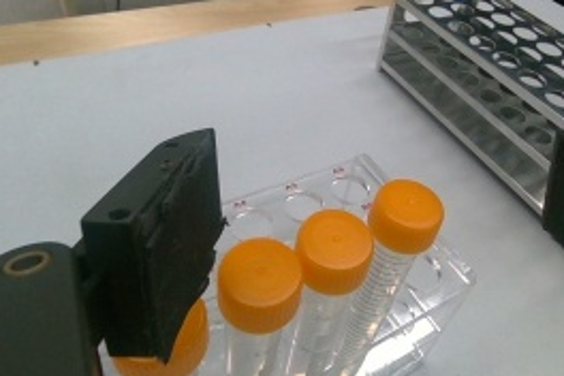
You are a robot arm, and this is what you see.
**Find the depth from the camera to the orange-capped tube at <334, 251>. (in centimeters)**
12 centimeters.

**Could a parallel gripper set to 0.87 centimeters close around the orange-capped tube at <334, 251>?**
No.

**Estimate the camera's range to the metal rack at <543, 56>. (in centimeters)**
32 centimeters.

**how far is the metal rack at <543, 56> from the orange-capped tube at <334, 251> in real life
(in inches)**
11 inches.

